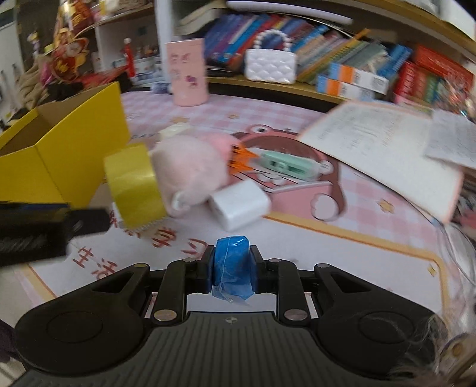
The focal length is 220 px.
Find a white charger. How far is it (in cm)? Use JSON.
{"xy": [241, 205], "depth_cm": 22.5}
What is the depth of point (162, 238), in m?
0.228
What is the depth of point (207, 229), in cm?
23.7
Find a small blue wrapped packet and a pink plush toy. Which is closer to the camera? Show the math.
Small blue wrapped packet: pixel (232, 268), depth ≈ 11.7 cm
Pink plush toy: pixel (190, 169), depth ≈ 21.1 cm
Depths: 11.7 < 21.1
Closer to the camera: small blue wrapped packet
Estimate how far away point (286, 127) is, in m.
0.407
